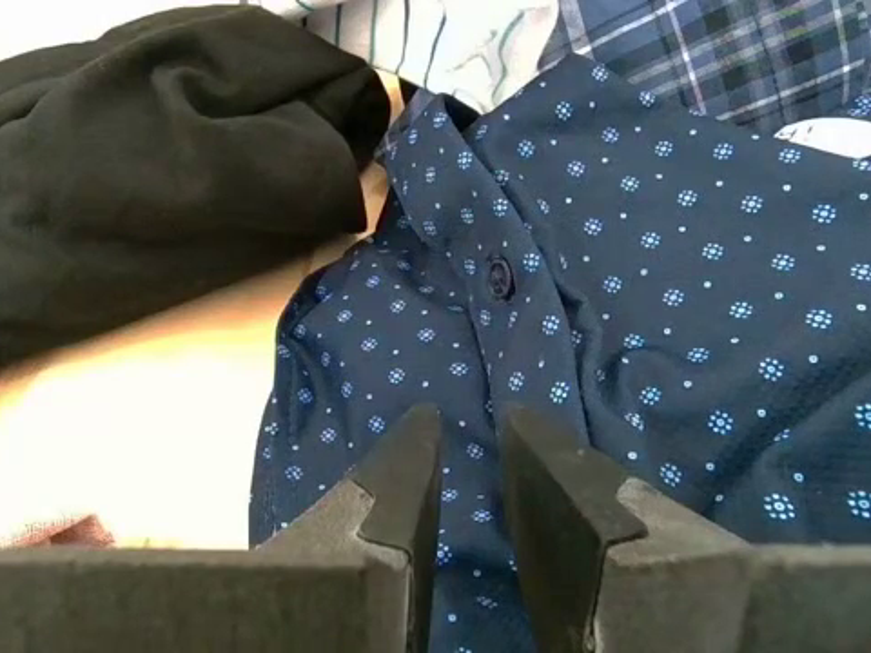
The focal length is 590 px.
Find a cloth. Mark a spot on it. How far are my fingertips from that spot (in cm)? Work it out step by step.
Where the fingertips would meet: pixel (463, 428), depth ~ 10.9 cm
Cloth: pixel (64, 184), depth ~ 18.6 cm
Ahead = object depth - fingertip depth = 18.6 - 10.9 = 7.7 cm
Right of the fingertips ~ -12.0 cm
Down from the fingertips ~ -6.4 cm
Total distance = sqrt(ahead**2 + right**2 + down**2) = sqrt(7.7**2 + (-12.0)**2 + (-6.4)**2) = 15.6 cm
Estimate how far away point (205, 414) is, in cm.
19.5
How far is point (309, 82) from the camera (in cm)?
22.7
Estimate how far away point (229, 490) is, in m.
0.177
